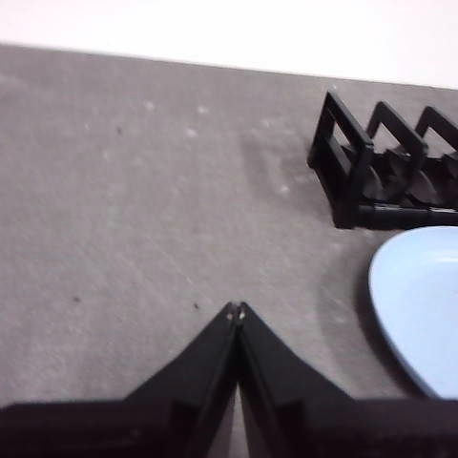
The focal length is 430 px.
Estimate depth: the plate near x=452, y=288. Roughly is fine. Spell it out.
thirty-two centimetres
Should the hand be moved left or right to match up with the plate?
right
